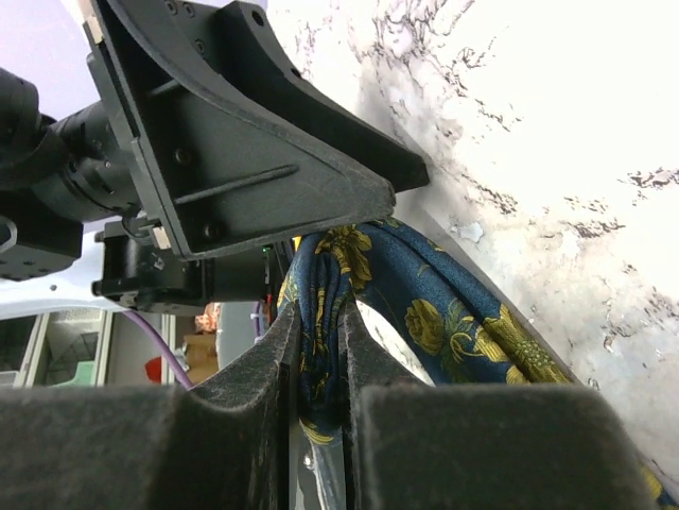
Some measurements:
which is nearer, the spot at pixel <615, 86> or the spot at pixel <150, 157>
a. the spot at pixel <150, 157>
b. the spot at pixel <615, 86>
b
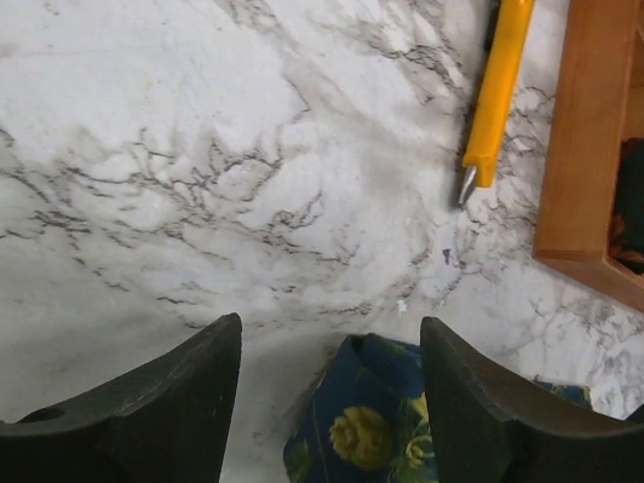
which is nearer, the spot at pixel <539, 205> or the spot at pixel <82, 346>
a. the spot at pixel <539, 205>
b. the spot at pixel <82, 346>
b
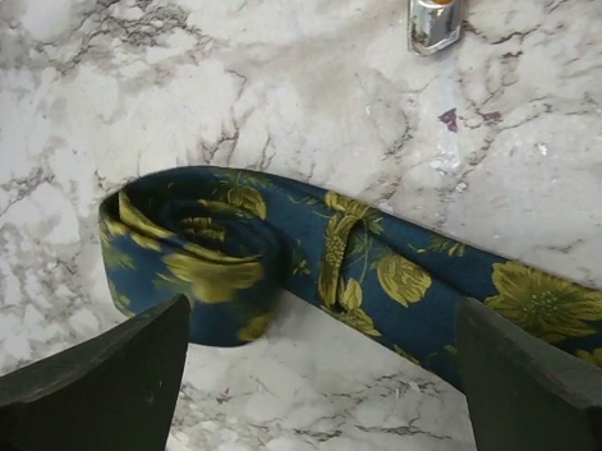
which is nearer, the spot at pixel <129, 348> or the spot at pixel <24, 49>
a. the spot at pixel <24, 49>
b. the spot at pixel <129, 348>
b
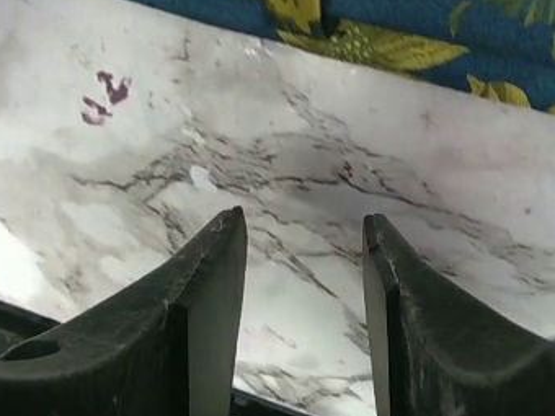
which is nearer, the spot at pixel <198, 131> or the spot at pixel <72, 172>
a. the spot at pixel <72, 172>
b. the spot at pixel <198, 131>
b
